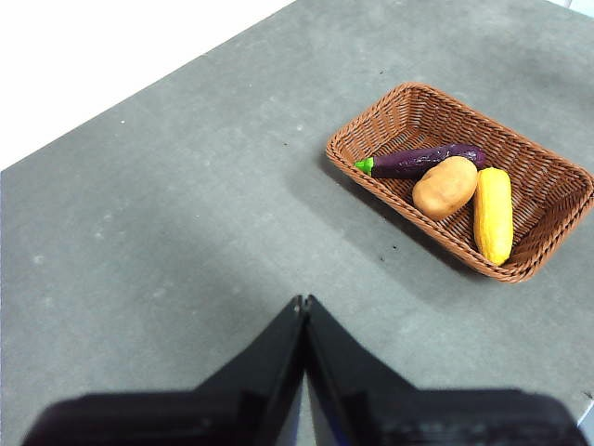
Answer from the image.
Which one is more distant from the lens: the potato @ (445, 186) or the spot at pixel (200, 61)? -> The spot at pixel (200, 61)
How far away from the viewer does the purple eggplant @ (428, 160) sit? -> ~21.6 inches
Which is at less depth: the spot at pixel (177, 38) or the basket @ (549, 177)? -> The basket @ (549, 177)
